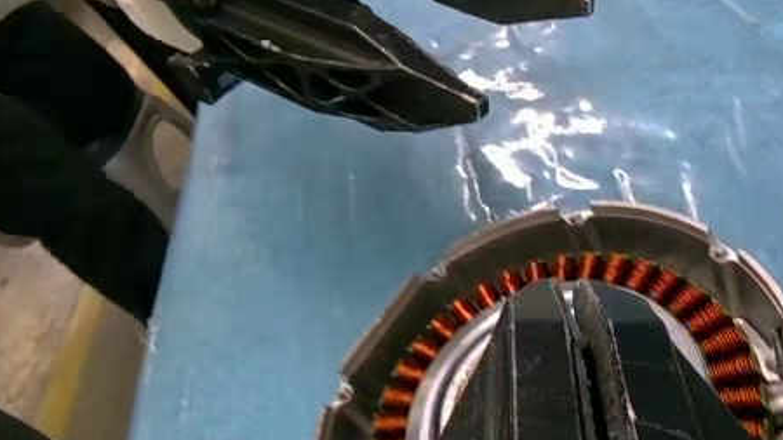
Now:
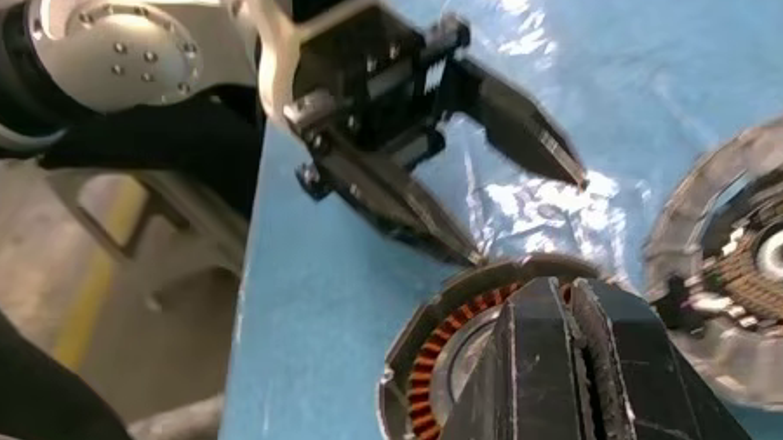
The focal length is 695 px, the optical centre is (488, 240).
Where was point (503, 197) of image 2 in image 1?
[508, 160]
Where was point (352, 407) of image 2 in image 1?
out of view
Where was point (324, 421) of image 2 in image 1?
out of view
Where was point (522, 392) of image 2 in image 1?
on the gripper
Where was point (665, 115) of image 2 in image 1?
[731, 25]
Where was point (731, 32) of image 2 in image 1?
out of view
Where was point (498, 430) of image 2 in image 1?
on the gripper
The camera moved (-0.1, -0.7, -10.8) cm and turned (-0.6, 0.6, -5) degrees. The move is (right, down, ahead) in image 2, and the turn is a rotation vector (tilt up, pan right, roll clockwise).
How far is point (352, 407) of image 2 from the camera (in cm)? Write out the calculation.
In image 1: out of view, so can't triangulate
Depth by eye ≈ 28.4 cm
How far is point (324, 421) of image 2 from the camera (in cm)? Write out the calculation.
In image 1: out of view, so can't triangulate
Depth by eye ≈ 28.4 cm
